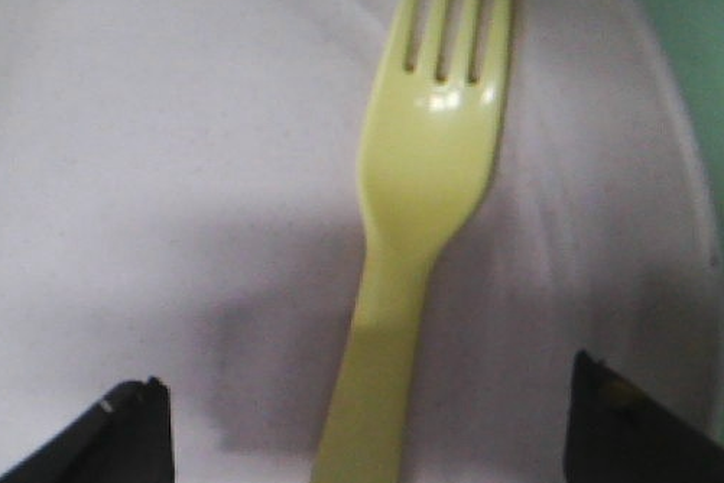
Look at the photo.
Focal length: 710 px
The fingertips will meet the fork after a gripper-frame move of 1.2 centimeters right, 4.5 centimeters up and 3.2 centimeters forward.
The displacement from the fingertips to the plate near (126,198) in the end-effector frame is 4.8 centimeters left, 2.7 centimeters up and 3.8 centimeters forward.
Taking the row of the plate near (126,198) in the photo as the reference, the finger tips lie below it.
